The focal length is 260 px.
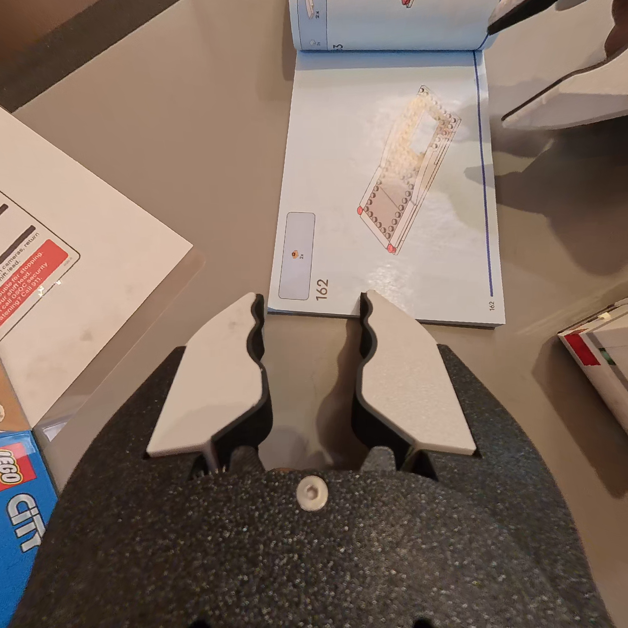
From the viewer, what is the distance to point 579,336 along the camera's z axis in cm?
12.4

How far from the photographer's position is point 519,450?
60mm

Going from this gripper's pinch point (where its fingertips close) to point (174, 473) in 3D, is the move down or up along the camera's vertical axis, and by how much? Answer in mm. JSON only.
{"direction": "down", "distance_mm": 44}

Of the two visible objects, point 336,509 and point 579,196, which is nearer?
point 336,509

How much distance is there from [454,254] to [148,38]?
0.273m

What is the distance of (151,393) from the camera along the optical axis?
7.4 centimetres

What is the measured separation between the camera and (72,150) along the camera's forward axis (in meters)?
0.180

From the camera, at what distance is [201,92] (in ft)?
0.612

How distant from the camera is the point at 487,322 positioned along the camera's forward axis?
0.139 metres

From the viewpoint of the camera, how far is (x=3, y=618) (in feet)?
0.307

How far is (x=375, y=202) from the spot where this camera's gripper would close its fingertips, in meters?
0.071

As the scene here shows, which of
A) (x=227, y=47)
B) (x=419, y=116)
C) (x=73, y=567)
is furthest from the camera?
(x=227, y=47)

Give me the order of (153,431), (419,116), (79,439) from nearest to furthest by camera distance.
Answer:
(153,431) < (79,439) < (419,116)

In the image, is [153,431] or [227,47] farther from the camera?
[227,47]

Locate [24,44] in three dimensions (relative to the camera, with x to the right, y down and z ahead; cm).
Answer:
(-22.2, -20.7, 20.2)

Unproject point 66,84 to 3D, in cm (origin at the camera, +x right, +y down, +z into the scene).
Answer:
(-18.1, -16.8, 19.2)

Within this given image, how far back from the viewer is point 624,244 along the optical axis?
151mm

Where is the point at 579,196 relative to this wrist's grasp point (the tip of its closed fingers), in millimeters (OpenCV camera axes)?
(160, -61, 14)

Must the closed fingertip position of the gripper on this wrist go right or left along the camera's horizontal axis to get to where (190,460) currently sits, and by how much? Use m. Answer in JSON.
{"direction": "left", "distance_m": 0.027}

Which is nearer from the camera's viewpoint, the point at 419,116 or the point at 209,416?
the point at 209,416

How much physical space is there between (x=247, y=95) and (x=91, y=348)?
19.4 centimetres

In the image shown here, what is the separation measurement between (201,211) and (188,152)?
4.6 centimetres

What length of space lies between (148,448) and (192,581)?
0.030 meters

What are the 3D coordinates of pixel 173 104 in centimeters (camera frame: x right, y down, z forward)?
(-9.8, -14.7, 18.5)

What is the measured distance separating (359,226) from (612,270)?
143 millimetres

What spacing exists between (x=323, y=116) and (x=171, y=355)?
0.576 feet

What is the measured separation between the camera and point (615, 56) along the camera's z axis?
0.346ft
